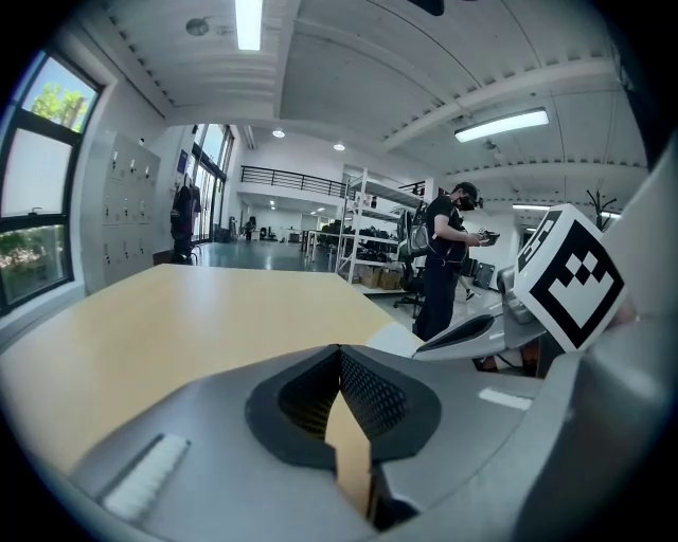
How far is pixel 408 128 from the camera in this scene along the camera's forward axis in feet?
6.067

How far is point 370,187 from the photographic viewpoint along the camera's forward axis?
2.318 meters

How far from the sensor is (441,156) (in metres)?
2.395

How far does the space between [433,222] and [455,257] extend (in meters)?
0.310

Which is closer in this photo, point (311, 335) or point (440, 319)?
point (311, 335)

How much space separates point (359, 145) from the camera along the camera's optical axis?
7.730 feet

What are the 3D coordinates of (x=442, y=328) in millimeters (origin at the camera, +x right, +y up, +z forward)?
(784, -461, 1050)

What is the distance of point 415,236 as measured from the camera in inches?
48.87

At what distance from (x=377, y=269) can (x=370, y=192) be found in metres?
1.310

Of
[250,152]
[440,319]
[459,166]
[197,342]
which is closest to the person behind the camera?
[197,342]

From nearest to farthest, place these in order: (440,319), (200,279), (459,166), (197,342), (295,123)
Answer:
(197,342) → (200,279) → (440,319) → (295,123) → (459,166)

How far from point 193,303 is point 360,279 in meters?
2.551

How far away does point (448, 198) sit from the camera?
1059 mm

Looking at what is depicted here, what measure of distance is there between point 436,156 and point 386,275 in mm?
2560

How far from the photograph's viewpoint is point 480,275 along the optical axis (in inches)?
173.28

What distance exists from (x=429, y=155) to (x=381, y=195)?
137.7 cm

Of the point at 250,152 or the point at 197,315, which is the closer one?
the point at 197,315

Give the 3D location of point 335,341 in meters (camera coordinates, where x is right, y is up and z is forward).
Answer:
(-0.007, -0.158, 0.326)

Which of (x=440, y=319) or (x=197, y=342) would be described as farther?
(x=440, y=319)

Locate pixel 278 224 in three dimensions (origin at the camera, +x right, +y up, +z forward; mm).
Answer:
(-1885, 1347, 4765)

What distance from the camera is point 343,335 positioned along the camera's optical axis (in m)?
0.351

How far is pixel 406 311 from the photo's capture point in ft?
7.288

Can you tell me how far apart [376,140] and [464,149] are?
1.563 meters
